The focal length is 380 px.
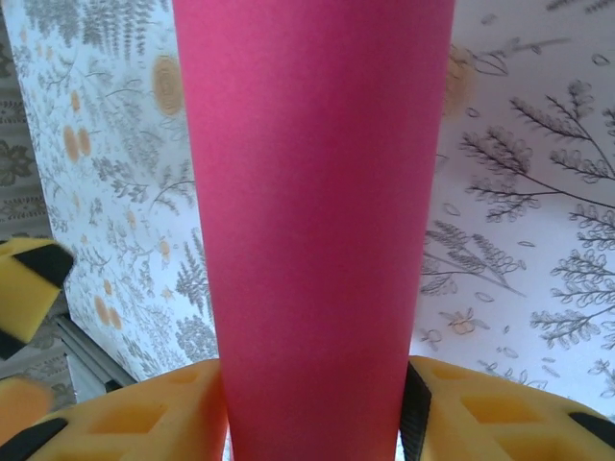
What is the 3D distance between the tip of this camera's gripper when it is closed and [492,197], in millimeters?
92

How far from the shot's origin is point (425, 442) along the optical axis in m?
0.074

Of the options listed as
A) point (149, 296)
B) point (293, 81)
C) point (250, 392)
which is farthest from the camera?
point (149, 296)

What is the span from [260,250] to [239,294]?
1.1cm

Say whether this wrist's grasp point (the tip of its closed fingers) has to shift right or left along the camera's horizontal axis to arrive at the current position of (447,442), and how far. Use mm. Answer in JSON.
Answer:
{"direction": "right", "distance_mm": 22}

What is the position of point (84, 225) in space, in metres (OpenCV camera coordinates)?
(-0.265, -0.006, 0.435)

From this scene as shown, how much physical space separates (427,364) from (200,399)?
4.8 centimetres

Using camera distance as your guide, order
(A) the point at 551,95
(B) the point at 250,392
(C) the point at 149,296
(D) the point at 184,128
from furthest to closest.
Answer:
(C) the point at 149,296 > (D) the point at 184,128 > (A) the point at 551,95 > (B) the point at 250,392

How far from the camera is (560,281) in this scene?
0.129m

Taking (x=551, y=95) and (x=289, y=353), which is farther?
(x=551, y=95)

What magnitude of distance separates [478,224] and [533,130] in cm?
3.8

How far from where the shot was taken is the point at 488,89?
0.424 ft

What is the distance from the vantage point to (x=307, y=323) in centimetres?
6.5

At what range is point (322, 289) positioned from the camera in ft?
0.204

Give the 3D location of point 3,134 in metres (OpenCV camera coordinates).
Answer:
(-0.440, -0.137, 0.532)

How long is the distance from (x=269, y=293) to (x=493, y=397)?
0.047 meters

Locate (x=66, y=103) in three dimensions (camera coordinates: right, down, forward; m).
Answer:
(-0.251, -0.131, 0.383)

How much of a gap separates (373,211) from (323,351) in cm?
2.7

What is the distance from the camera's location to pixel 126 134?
31.3cm

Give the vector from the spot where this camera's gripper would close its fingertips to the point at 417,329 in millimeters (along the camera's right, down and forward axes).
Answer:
(48, 10, 79)

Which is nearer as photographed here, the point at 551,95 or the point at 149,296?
the point at 551,95

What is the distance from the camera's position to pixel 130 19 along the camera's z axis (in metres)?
0.268

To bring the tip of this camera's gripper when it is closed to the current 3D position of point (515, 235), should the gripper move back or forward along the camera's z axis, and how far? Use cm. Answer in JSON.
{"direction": "forward", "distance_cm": 4.1}

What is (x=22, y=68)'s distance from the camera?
44.9 centimetres

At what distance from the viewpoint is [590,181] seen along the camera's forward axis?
11.7 cm

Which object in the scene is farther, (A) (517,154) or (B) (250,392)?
(A) (517,154)
